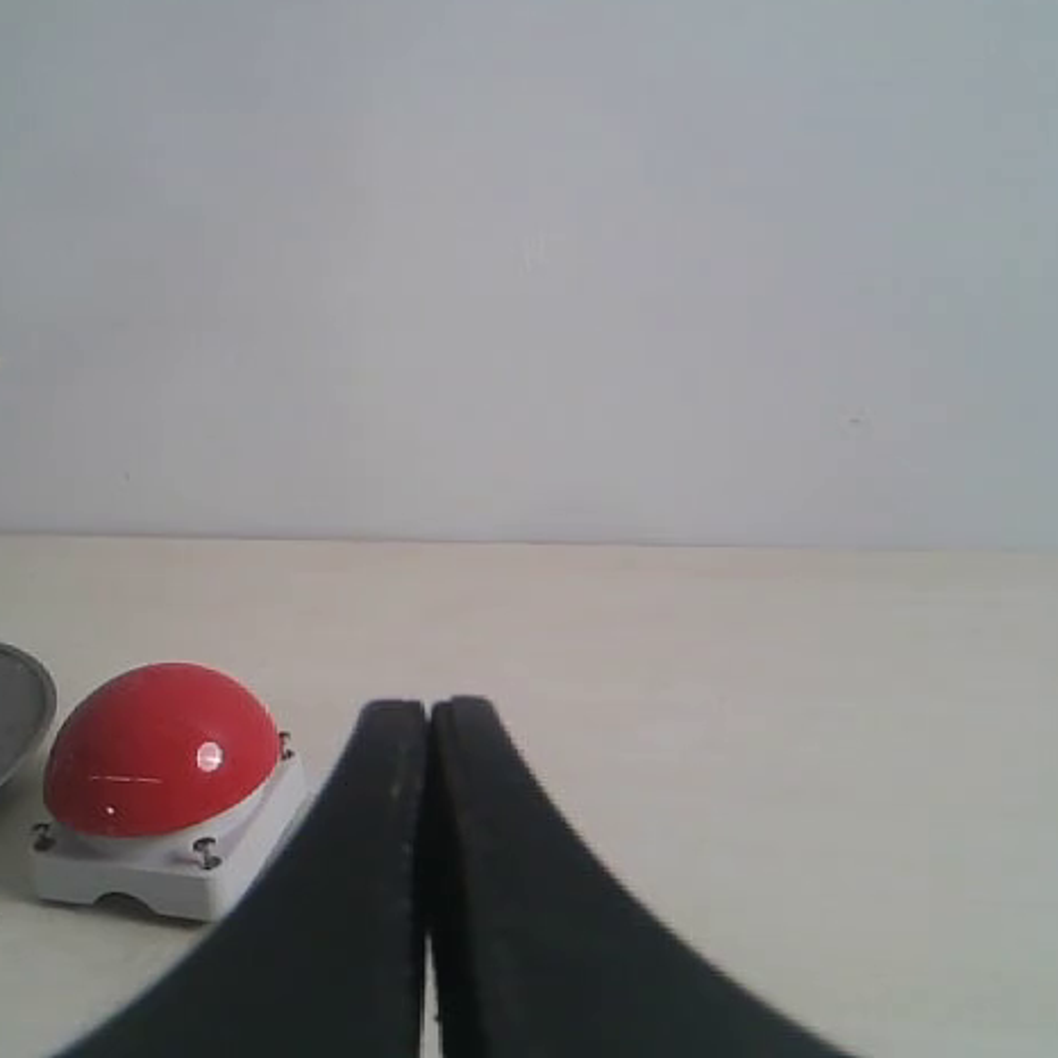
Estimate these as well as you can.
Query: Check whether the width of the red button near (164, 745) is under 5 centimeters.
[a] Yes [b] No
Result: b
